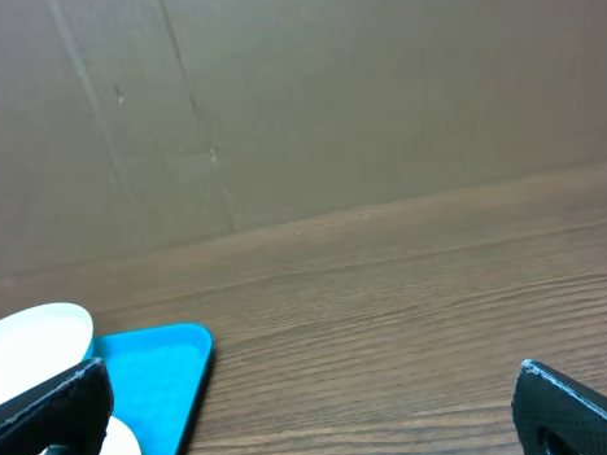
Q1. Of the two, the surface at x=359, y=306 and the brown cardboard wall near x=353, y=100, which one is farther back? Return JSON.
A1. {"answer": "brown cardboard wall near x=353, y=100"}

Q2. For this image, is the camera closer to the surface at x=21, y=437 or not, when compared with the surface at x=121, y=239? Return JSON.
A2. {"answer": true}

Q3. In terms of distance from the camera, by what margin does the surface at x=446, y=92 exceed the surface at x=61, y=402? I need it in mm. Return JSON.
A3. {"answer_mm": 486}

